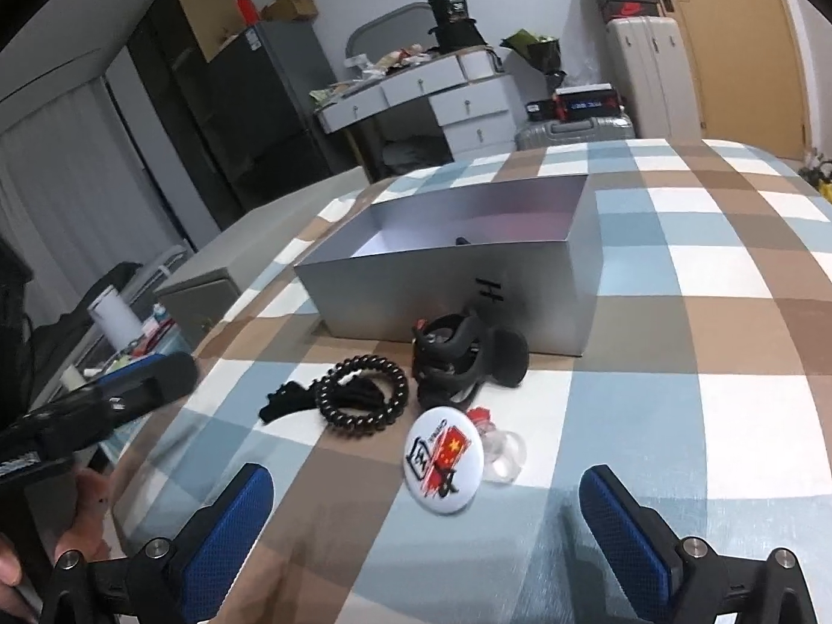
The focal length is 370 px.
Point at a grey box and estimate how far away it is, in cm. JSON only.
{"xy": [462, 285], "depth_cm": 17.9}
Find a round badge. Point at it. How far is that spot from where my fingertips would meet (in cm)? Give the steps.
Where the fingertips would meet: at (432, 462), depth ≈ 12.9 cm
Round badge: at (445, 458), depth ≈ 14.0 cm
Ahead = object depth − fingertip depth = 14.0 − 12.9 = 1.1 cm
Right of the fingertips ≈ 0.5 cm
Down from the fingertips ≈ 0.1 cm
Distance = √(ahead² + right² + down²) = √(1.1² + 0.5² + 0.1²) = 1.2 cm
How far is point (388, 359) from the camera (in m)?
0.230
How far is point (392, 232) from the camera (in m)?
0.298
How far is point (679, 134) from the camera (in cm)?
104.0
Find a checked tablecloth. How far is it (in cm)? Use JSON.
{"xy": [720, 424], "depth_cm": 11.8}
